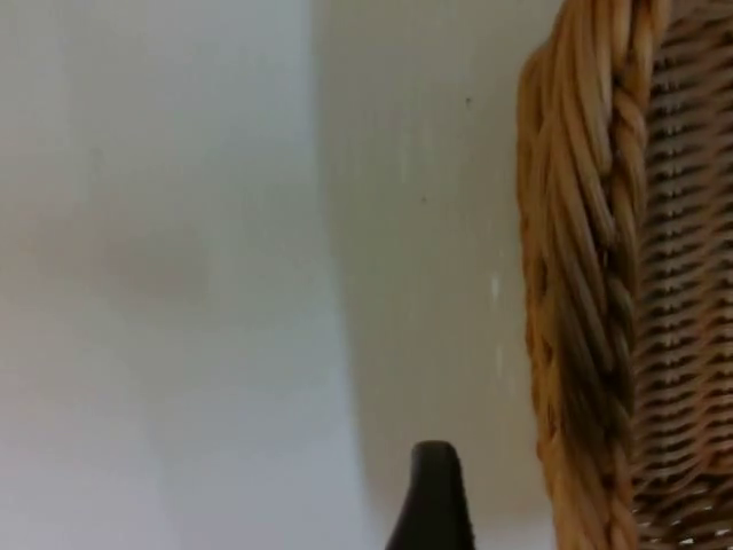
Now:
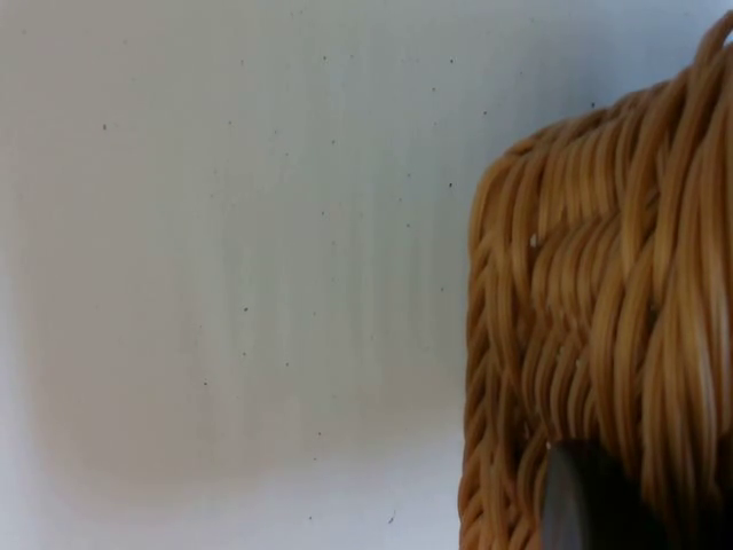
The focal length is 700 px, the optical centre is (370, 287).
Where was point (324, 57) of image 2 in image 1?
out of view
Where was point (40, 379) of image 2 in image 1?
[234, 205]
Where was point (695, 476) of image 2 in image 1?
on the gripper
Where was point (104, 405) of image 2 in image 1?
[307, 233]
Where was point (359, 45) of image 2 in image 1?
out of view
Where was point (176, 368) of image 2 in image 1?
[383, 187]
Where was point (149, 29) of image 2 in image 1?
out of view
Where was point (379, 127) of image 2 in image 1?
out of view
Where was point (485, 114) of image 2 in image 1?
out of view
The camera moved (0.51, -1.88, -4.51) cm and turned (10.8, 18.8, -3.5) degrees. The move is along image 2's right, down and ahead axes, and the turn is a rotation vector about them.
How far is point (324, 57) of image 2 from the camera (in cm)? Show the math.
Same point in image 1: out of view, so can't triangulate
Depth ≈ 23.1 cm
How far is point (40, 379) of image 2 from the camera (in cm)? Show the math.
Same point in image 1: (234, 205)
Lens distortion: small
With the camera's turn undone = (234, 205) rotated by (-10.8, -18.8, 3.5) degrees = (-28, 320)
Parallax in x = -28 − 40 = -68 px
Pixels from centre = -28 − 370 = -398 px
Depth = (focal length × move right − pixels from centre × move ahead) ÷ parallax = (700 × 0.51 − (-398) × (-4.51)) ÷ (-68) = (357 − 1794.98) ÷ (-68) = -1437.98 ÷ (-68) = 21.1 cm
